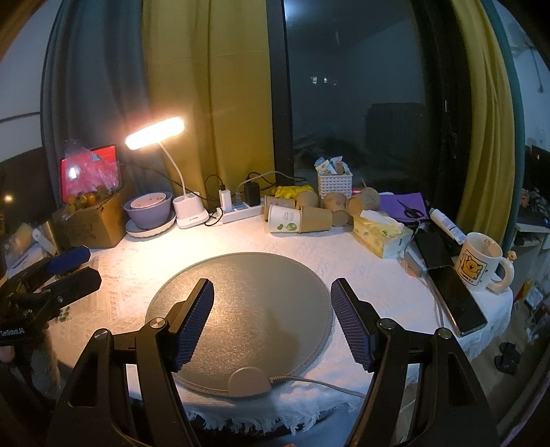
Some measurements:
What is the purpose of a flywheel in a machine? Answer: A flywheel stores rotational energy and helps keep the machine's speed steady.
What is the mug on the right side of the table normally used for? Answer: Holding drinks
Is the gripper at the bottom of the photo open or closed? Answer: The gripper is open.
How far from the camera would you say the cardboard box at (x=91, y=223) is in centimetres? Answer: 44.2 cm
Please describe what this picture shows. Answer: A black gripper is held open before a table with a pale cover and a dark round mat, with a lit lamp, cups, a mug and other household items around it, and curtains and a dark window behind.
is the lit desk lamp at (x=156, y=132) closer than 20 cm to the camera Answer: no
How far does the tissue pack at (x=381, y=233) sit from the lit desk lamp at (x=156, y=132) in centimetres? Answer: 55.5 cm
